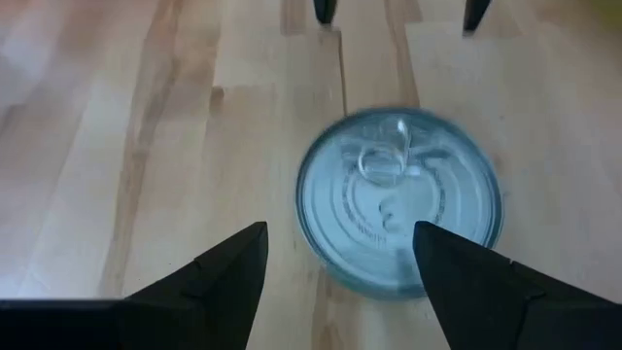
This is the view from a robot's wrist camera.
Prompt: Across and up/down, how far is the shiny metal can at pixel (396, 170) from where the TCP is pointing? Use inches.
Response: right: 1.1; up: 0.4

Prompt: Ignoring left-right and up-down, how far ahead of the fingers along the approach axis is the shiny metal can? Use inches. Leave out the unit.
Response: 1.5

